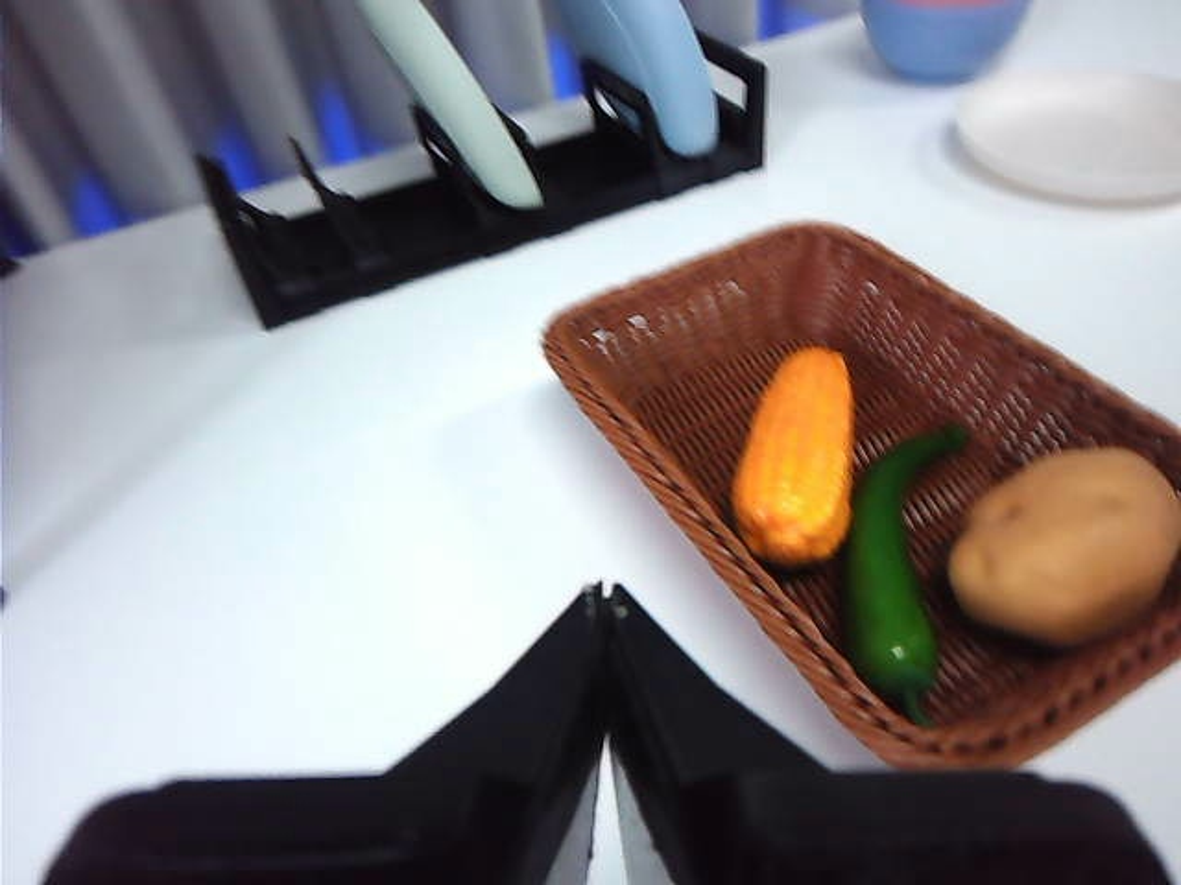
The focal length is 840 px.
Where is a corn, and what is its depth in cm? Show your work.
Location: (794, 483)
Opposite edges: (742, 454), (850, 458)
Size in the image = √((850 − 742)² + (458 − 454)²) = 108 px
Real size ≈ 4.5 cm
Depth = focal length × real size ÷ size in the image = 840 × 4.5 ÷ 108 = 35.0 cm
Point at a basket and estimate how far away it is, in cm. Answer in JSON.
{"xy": [670, 358], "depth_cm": 47.6}
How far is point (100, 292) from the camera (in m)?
0.631
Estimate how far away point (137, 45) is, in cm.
64.0
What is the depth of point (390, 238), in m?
0.613
